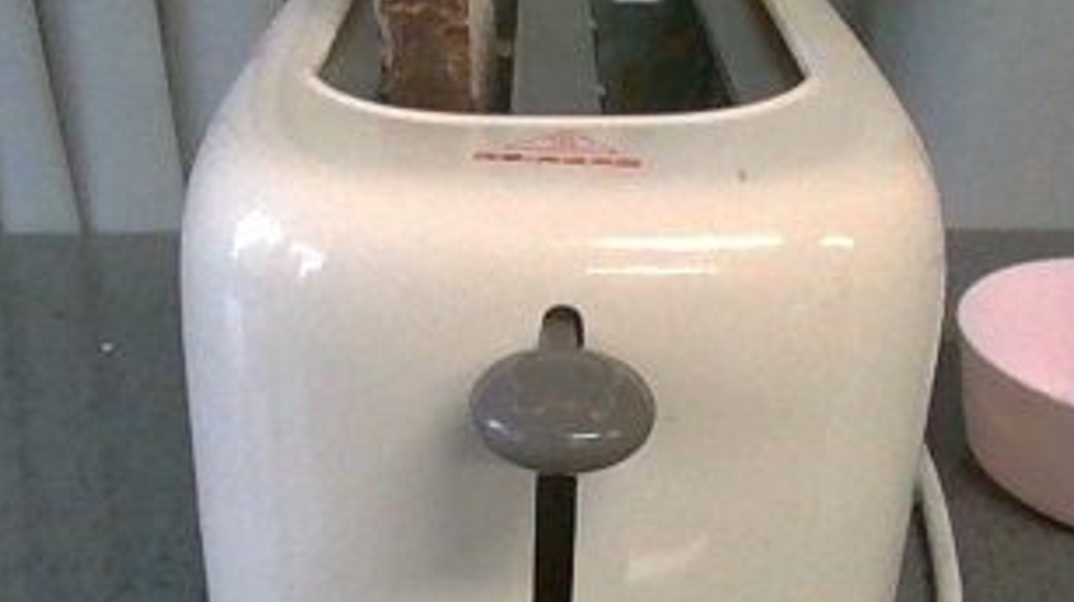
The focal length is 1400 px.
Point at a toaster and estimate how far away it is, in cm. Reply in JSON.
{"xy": [795, 271], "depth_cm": 19.3}
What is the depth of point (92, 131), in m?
0.58
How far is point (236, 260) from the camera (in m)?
0.20
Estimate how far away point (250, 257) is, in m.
0.20
